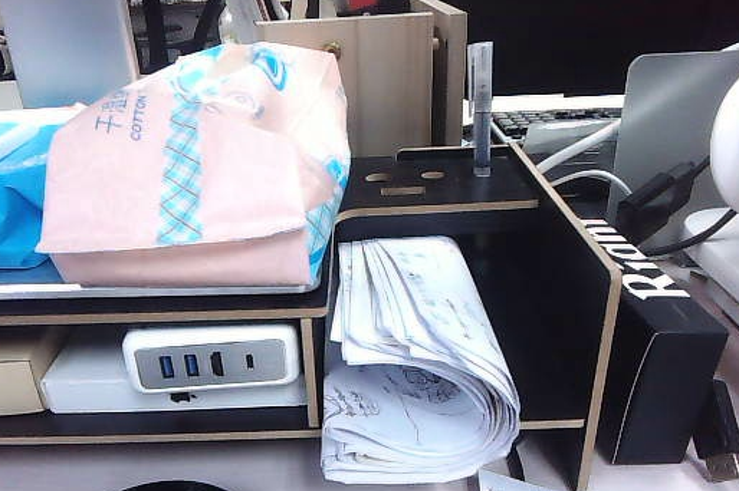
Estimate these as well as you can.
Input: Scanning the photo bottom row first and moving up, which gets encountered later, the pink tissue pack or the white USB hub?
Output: The pink tissue pack.
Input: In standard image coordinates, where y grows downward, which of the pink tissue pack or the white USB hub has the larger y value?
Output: The white USB hub.
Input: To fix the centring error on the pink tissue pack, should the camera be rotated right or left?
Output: Left.
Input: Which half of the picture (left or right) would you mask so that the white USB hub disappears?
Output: Left.
